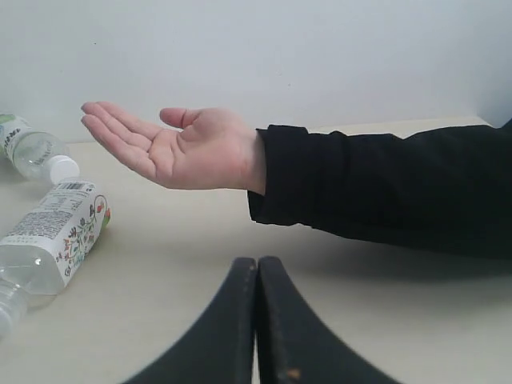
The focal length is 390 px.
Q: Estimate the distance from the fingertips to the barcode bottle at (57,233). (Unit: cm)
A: Around 31.1 centimeters.
